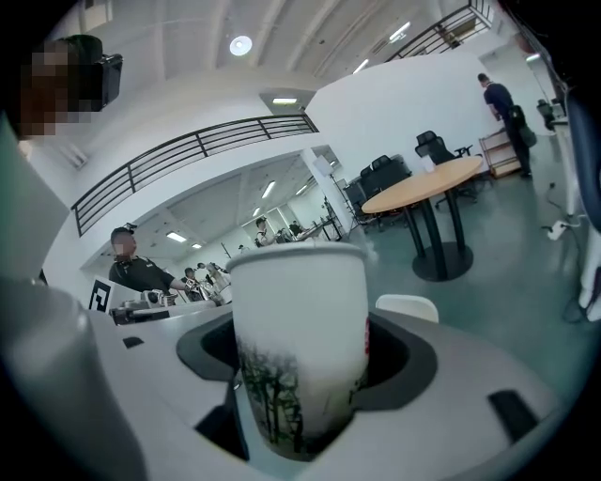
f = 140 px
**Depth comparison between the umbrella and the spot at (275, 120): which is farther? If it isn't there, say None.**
None

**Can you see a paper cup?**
Yep.

